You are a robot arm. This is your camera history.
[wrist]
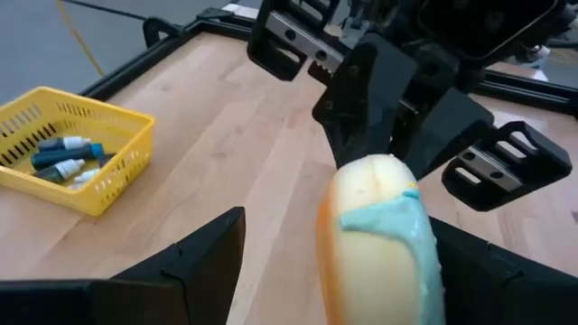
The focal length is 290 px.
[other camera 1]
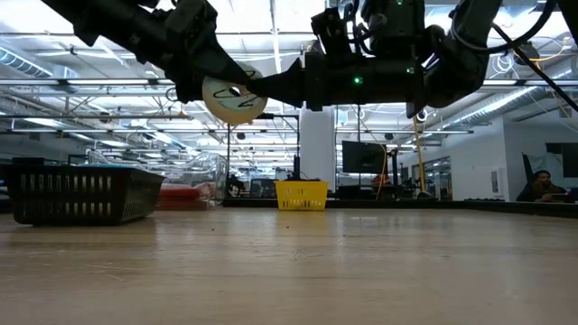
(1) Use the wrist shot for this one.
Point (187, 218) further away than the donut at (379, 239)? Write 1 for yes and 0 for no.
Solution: 1
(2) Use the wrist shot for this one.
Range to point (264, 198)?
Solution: ~0.325 m.
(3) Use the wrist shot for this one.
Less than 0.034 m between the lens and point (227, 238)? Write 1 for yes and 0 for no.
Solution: 0
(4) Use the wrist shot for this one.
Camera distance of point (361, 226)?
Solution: ~0.076 m.
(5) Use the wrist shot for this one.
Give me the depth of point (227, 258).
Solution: ~0.086 m.
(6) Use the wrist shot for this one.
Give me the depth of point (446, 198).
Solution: ~0.349 m.
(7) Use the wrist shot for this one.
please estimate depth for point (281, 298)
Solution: ~0.253 m.
